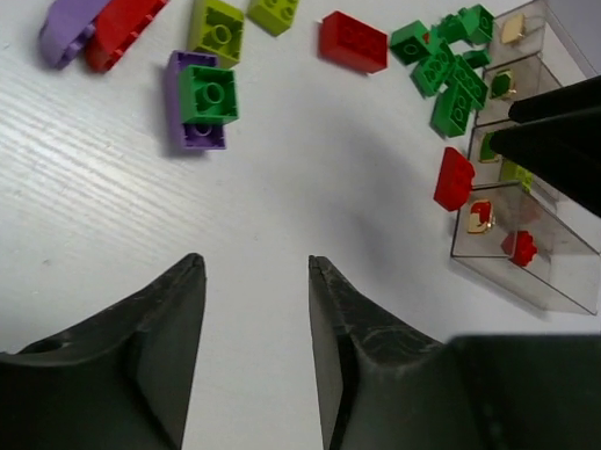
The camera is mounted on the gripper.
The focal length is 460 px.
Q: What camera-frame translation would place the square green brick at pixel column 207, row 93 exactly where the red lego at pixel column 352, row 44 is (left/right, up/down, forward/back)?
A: Right: 10.9 centimetres, up: 6.7 centimetres, forward: 9.5 centimetres
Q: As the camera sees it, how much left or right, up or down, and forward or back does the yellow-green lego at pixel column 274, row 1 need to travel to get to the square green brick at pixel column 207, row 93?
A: Left: 4.3 centimetres, down: 8.3 centimetres, back: 5.3 centimetres
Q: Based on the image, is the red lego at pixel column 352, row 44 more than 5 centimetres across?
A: No
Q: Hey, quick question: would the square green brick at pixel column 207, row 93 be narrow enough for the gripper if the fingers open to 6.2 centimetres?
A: Yes
